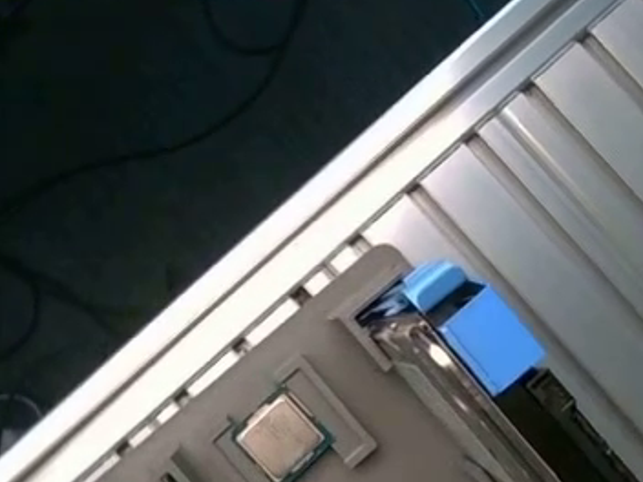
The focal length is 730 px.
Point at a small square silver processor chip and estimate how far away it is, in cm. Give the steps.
Position in the image: (278, 437)
Endpoints: (256, 411), (304, 461)
Span in the image = sqrt((304 - 256)^2 + (461 - 411)^2) = 69 px
Actual span ≈ 3.4 cm
Distance = focal length * actual span / span in the image = 730 * 3.4 / 69 = 36.0 cm
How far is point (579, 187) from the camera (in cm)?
37.0
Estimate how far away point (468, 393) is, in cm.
21.8
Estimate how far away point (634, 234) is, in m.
0.369
